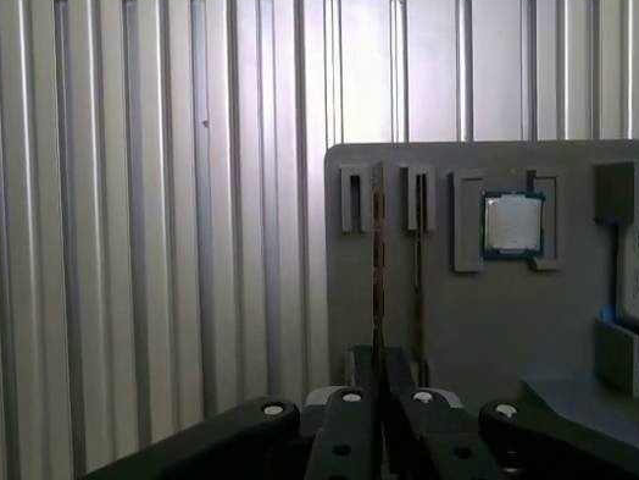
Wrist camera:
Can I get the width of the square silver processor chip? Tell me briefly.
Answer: 3.2 cm wide.
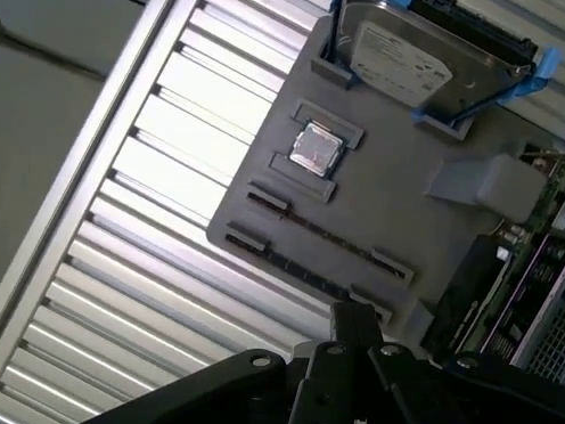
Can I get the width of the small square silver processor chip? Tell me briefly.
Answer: 3.5 cm wide.
